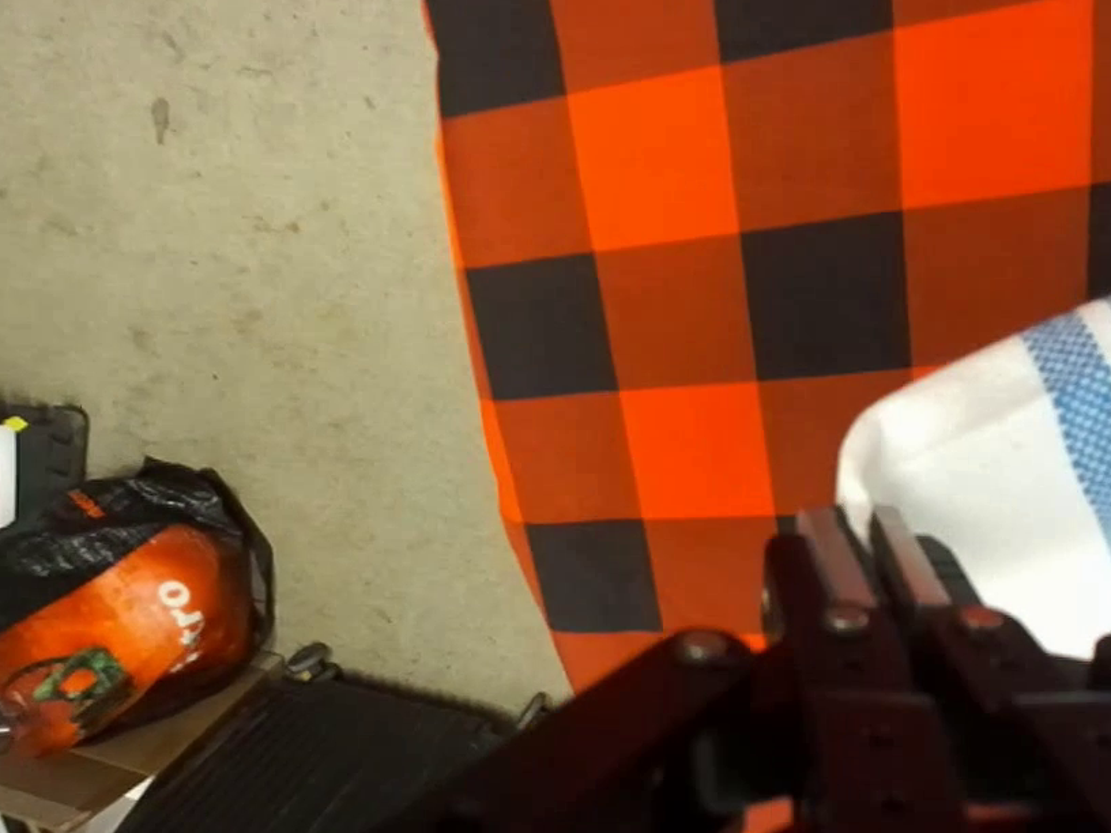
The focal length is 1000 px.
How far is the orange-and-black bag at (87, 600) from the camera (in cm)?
131.1
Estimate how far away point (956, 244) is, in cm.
24.1
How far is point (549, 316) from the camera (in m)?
0.289
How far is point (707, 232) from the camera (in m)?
0.262
